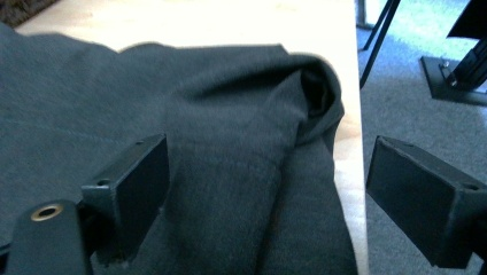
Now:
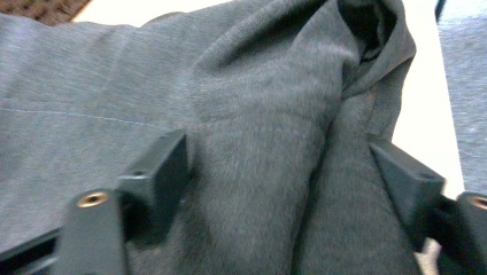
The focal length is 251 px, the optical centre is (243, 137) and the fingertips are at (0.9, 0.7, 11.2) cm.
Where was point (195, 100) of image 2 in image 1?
[168, 123]
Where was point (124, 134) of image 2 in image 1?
[92, 150]
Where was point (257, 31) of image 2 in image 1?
[236, 77]
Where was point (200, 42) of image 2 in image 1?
[177, 75]
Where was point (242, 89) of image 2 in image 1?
[220, 124]
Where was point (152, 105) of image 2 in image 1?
[123, 125]
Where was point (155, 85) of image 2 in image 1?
[129, 107]
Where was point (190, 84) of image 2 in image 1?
[164, 109]
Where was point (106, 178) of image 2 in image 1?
[68, 190]
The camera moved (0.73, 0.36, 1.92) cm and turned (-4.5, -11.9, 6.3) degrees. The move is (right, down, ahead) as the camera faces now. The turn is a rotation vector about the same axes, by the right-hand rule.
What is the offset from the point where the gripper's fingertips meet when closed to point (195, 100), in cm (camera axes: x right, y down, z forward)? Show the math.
Same point in image 1: (168, 123)
Lens distortion: small
With the camera's turn undone = (168, 123) rotated by (4.5, 11.9, -6.3) degrees = (220, 109)
Disparity in x = 220 − 195 = 25 px
Pixels from centre = 220 − 243 = -23 px
Depth = (focal length × move right − pixels from centre × move ahead) / disparity = (251 × 0.73 − (-23) × 1.92) / 25 = (183.23 − (-44.16)) / 25 = 227.39 / 25 = 9.1 cm
Right of the camera = (x − centre x) × depth / focal length = (195 − 243) × 9.1 / 251 = -1.7 cm
Down from the camera = (y − centre y) × depth / focal length = (100 − 137) × 9.1 / 251 = -1.3 cm
From the fingertips = (right, down, depth) − fingertips = (-1.7, -1.3, 9.1) − (0.9, 0.7, 11.2) = (-2.6, -2.0, -2.1) cm
Would the fingertips close on that exact spot? no
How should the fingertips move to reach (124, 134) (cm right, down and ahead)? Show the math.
Same point in image 1: (92, 150)
Lens distortion: small
With the camera's turn undone = (92, 150) rotated by (4.5, 11.9, -6.3) degrees = (157, 142)
Disparity in x = 157 − 124 = 33 px
Pixels from centre = 157 − 243 = -86 px
Depth = (focal length × move right − pixels from centre × move ahead) / disparity = (251 × 0.73 − (-86) × 1.92) / 33 = (183.23 − (-165.12)) / 33 = 348.35 / 33 = 10.6 cm
Right of the camera = (x − centre x) × depth / focal length = (124 − 243) × 10.6 / 251 = -5.0 cm
Down from the camera = (y − centre y) × depth / focal length = (134 − 137) × 10.6 / 251 = -0.1 cm
From the fingertips = (right, down, depth) − fingertips = (-5.0, -0.1, 10.6) − (0.9, 0.7, 11.2) = (-5.9, -0.8, -0.6) cm
Would the fingertips close on that exact spot? no
